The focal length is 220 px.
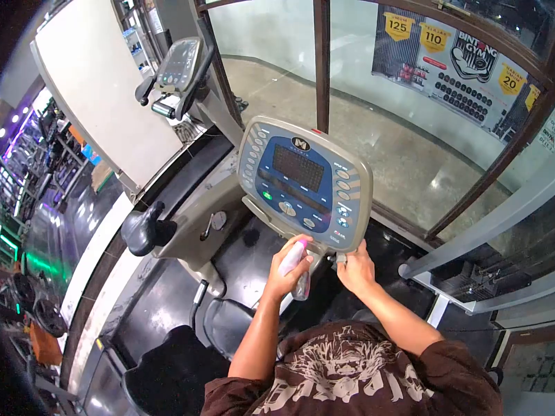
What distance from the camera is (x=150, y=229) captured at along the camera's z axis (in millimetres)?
1024

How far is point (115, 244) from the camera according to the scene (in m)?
1.689

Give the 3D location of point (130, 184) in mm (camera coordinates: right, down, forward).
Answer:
(-1342, -211, 1587)

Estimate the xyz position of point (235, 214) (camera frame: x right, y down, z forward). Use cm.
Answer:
(-32.2, 5.0, 162.4)

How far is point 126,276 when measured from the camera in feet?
5.929

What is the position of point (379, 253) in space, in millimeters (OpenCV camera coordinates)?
(768, 351, 1479)

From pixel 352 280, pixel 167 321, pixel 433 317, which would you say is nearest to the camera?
pixel 352 280

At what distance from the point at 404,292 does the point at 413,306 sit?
0.474 feet

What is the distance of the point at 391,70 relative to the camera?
1974mm

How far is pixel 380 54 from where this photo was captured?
1.886m

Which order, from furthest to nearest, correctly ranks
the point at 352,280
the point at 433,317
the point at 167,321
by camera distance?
the point at 167,321, the point at 433,317, the point at 352,280

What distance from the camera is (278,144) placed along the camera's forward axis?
1.434 feet

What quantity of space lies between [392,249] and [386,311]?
123.1 cm

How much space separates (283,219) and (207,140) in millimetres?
1706

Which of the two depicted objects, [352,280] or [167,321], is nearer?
[352,280]

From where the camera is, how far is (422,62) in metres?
1.610

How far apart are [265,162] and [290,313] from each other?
1.158 m

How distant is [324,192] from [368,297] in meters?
0.266

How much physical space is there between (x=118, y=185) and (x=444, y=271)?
2.982 meters

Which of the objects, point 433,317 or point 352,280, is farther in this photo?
point 433,317

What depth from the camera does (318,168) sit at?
401 millimetres

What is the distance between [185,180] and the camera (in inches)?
70.78
